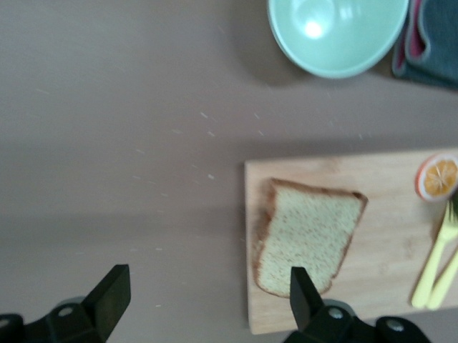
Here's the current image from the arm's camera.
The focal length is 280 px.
For the cutting board at pixel (396, 230), the stationary target, which direction must the slice be moved horizontally in the image? Answer: right
If the gripper wants to line up with the green bowl at pixel (334, 38), which way should it move laterally? Answer: right
To place the green bowl at pixel (334, 38) at the cutting board at pixel (396, 230), would a person move it down or up in the picture? Answer: down
Would a 0.42 m forward shift leave the gripper's fingertips short of the cutting board at pixel (396, 230)? Reply YES or NO. Answer: NO
